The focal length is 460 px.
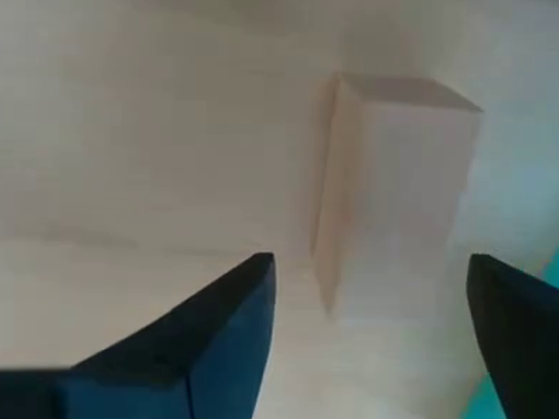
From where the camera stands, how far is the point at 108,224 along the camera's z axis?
0.473ft

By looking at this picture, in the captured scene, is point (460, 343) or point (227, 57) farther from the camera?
point (460, 343)

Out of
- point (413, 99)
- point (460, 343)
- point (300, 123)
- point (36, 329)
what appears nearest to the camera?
point (413, 99)

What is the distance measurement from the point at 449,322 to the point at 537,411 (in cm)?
10.7

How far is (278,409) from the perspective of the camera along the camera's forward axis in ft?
0.629

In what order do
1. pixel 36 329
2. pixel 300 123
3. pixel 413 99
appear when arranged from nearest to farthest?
1. pixel 413 99
2. pixel 300 123
3. pixel 36 329

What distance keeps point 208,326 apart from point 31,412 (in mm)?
34

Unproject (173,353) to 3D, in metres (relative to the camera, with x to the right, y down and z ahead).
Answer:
(-0.014, 0.019, 0.064)

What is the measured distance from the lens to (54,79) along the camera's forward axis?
12.3 cm

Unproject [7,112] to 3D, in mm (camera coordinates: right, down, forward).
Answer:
(-70, -25, 126)

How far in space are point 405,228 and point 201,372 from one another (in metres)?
0.068

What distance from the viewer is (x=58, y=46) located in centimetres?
11.9

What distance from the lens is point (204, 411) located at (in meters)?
0.066

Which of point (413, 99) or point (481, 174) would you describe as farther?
point (481, 174)

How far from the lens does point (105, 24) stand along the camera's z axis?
0.117 metres

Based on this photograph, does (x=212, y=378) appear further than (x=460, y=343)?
No

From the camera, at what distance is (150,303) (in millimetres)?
160

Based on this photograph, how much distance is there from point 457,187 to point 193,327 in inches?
2.90

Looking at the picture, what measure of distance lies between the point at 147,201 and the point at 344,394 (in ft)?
0.374

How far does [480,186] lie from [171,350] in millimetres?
117

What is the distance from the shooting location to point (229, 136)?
0.133 metres

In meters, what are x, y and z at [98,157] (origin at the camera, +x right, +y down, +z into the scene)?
(-0.050, -0.015, 0.134)

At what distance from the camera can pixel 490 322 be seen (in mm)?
88
